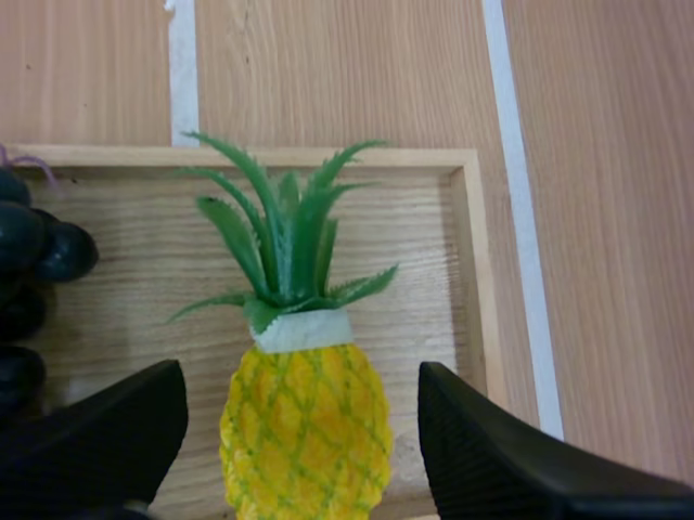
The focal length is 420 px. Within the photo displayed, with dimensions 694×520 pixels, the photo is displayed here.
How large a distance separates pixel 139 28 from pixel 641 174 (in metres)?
0.268

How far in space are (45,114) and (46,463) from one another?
17.5 centimetres

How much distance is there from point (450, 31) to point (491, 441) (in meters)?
0.217

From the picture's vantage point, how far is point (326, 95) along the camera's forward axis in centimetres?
20.5

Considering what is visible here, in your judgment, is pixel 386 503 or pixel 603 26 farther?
pixel 603 26

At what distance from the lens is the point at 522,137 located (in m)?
0.219

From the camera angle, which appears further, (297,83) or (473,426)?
(297,83)

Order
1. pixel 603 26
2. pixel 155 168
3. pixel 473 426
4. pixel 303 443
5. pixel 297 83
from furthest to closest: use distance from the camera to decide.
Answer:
1. pixel 603 26
2. pixel 297 83
3. pixel 155 168
4. pixel 303 443
5. pixel 473 426

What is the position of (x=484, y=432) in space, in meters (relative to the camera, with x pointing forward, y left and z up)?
(0.074, -0.024, -0.030)

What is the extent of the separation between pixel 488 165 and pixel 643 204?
92 mm

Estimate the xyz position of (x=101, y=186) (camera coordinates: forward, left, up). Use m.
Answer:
(0.174, 0.103, 0.032)

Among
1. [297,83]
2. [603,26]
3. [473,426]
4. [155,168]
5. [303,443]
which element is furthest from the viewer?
[603,26]

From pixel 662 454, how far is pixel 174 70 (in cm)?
30.3

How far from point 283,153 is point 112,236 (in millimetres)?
79

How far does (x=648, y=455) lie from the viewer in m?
0.208

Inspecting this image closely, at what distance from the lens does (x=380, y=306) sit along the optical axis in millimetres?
188

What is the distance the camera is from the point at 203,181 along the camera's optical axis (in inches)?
7.12

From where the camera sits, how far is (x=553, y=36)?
0.758 feet

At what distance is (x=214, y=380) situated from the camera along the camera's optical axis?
173mm

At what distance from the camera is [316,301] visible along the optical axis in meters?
0.132

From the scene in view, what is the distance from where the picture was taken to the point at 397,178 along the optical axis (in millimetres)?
194

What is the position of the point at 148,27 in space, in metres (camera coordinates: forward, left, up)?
(0.195, 0.095, 0.111)

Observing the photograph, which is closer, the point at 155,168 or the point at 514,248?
the point at 155,168
